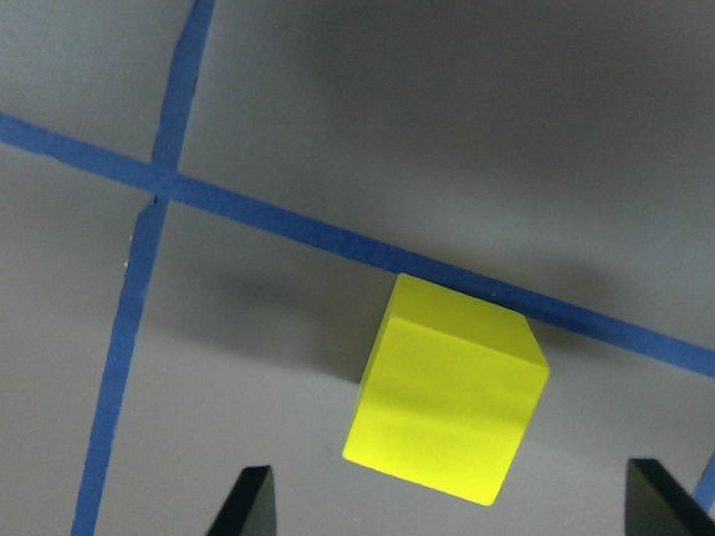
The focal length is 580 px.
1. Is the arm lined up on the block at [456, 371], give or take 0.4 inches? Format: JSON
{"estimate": false}
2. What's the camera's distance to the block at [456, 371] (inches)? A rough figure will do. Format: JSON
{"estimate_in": 7}
